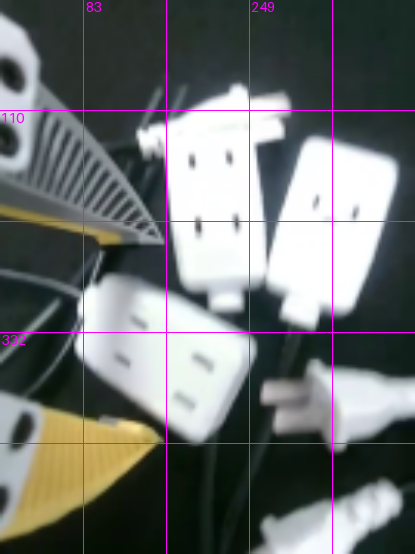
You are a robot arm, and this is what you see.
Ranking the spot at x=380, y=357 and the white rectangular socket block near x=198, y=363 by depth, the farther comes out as the spot at x=380, y=357.
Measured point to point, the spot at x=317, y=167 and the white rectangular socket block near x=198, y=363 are 7.2 cm apart.
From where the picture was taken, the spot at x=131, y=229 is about 10.8 cm away.
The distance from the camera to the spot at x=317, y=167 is 12.7 cm.
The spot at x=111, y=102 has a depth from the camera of 15.8 cm.
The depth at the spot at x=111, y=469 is 9.0 cm.
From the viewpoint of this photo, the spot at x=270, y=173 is 14.8 cm away.
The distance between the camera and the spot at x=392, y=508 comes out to 11.0 cm.
